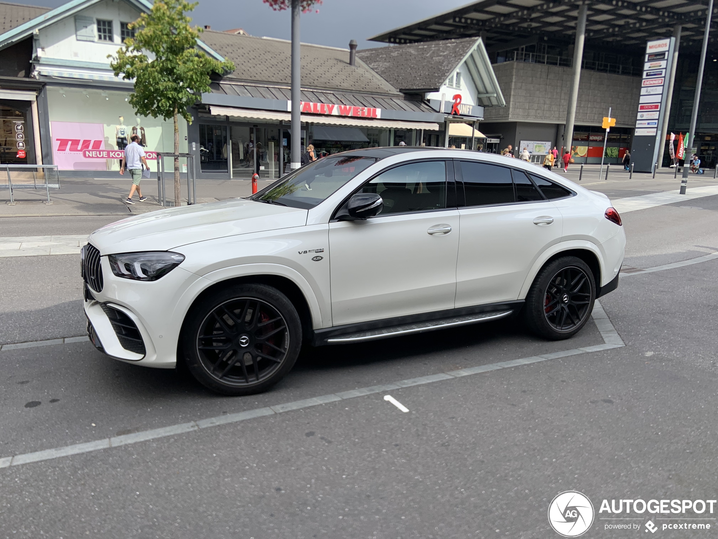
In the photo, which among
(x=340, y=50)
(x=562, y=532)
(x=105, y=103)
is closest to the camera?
(x=562, y=532)

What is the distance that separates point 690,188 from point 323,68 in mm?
18343

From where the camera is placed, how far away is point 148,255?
3.51 metres

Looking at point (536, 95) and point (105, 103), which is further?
point (536, 95)

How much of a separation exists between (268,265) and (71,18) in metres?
23.2

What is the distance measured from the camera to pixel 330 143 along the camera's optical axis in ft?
94.2

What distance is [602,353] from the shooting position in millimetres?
4840

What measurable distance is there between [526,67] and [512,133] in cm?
580

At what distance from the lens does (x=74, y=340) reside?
488cm

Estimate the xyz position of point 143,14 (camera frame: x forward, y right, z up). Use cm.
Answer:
(1327, -513, 607)

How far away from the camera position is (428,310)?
4.38 meters

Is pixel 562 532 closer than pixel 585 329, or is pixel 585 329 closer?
pixel 562 532

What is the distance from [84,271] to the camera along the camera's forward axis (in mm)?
4043

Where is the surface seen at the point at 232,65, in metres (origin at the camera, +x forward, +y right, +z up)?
(14.59, -3.31, 5.34)

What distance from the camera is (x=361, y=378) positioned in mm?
4219

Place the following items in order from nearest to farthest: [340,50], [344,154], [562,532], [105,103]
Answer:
[562,532], [344,154], [105,103], [340,50]

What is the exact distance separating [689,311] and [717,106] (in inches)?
2556

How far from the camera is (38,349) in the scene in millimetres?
4672

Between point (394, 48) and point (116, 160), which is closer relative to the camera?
point (116, 160)

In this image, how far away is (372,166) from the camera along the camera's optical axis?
4.30 metres

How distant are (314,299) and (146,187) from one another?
18.4 metres

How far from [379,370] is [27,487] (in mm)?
2430

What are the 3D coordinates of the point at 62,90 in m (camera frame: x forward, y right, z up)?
(22.19, -11.81, 7.13)
